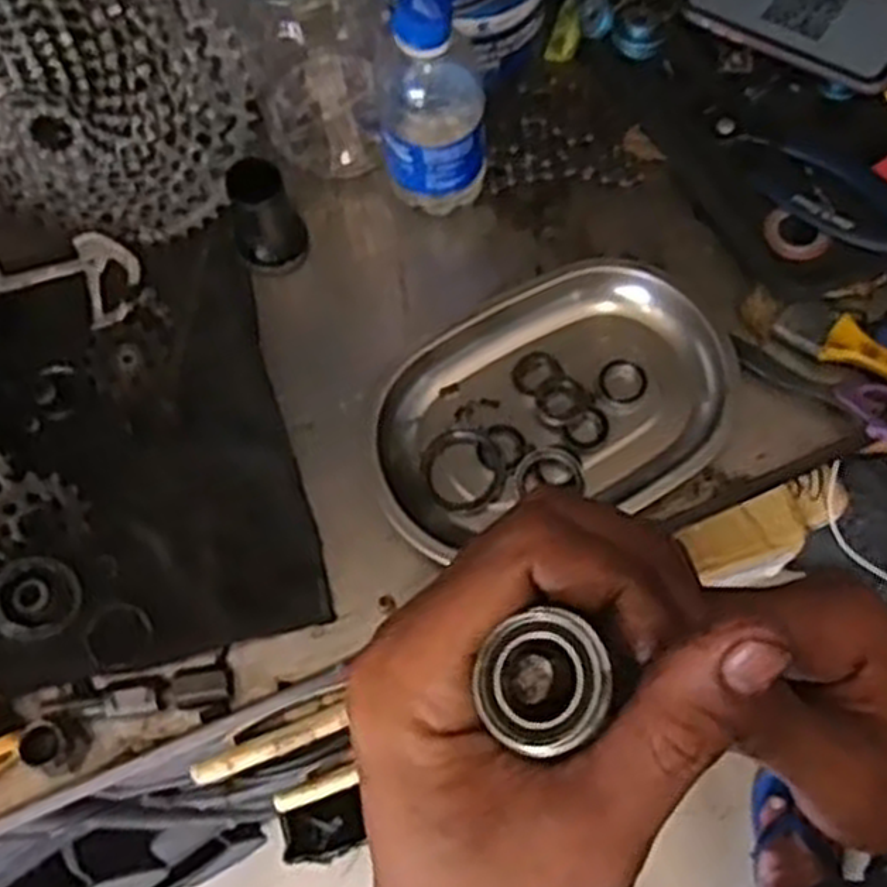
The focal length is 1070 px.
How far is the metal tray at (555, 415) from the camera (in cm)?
63.3
